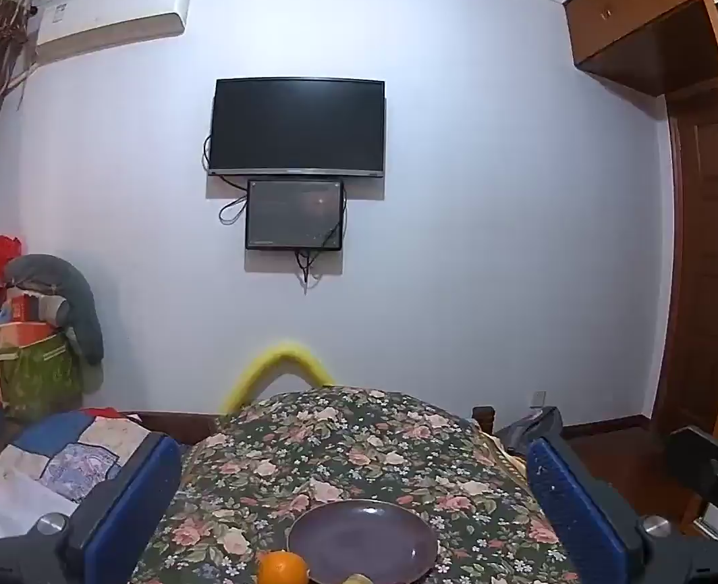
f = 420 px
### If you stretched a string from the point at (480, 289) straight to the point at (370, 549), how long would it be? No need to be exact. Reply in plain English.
roughly 1.5 m

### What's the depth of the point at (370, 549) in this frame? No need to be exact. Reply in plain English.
The depth is 0.5 m.

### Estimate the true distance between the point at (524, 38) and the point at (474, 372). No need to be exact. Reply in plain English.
About 1.8 m.

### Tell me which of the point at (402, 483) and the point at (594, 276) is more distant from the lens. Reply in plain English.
It's the point at (594, 276).

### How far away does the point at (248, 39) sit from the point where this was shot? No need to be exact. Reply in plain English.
The depth is 1.6 m.

